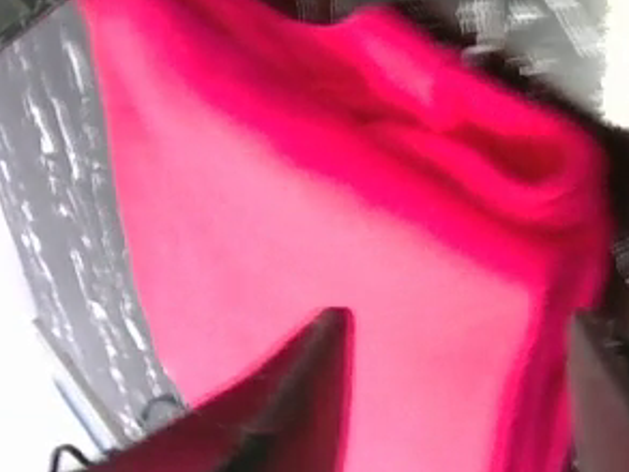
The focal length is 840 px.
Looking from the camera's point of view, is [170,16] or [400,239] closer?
[400,239]

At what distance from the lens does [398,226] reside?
0.609 feet

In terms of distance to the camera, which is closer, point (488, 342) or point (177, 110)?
point (488, 342)

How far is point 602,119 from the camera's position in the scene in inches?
5.93

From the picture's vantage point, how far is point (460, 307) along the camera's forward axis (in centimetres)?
17.8

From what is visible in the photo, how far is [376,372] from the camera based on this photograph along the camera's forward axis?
220 millimetres

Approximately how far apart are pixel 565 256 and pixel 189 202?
0.158 meters

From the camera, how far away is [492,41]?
169 millimetres

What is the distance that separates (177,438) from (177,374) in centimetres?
30.3

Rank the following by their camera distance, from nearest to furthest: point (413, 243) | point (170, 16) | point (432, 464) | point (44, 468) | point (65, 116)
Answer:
point (413, 243), point (432, 464), point (170, 16), point (65, 116), point (44, 468)

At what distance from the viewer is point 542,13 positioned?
0.154m

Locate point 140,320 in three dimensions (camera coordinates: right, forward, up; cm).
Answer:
(-10.1, 53.0, -5.0)

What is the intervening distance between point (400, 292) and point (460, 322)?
0.020 m

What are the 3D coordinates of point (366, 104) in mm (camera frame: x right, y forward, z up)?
(12, 198, 31)

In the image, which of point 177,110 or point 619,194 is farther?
point 177,110

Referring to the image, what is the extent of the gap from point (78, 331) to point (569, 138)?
2.096ft

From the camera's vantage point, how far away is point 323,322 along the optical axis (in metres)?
0.138

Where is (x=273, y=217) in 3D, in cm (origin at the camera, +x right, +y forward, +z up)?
(-1.0, 23.5, 0.5)

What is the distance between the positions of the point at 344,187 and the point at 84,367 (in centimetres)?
62.9

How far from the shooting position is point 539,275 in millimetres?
156

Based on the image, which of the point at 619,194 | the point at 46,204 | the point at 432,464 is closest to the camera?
the point at 619,194

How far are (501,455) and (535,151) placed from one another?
6.9 centimetres

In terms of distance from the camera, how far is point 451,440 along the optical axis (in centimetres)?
19.9
